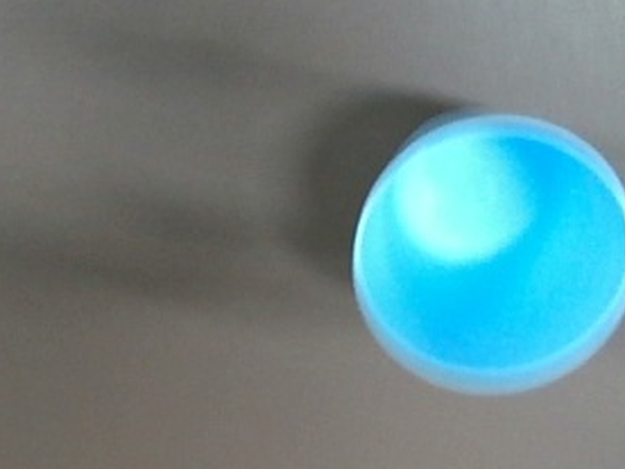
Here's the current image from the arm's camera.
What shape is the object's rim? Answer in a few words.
Round, like a circle

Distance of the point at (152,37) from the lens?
Approximately 323 mm.

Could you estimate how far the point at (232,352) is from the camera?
That's 354 mm.

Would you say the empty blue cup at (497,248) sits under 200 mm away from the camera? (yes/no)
no

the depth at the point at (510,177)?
Maybe 322 mm.

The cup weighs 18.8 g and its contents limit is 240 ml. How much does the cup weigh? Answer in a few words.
18.8 g

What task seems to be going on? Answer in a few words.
Possibly reaching for a cup

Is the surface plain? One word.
Yes

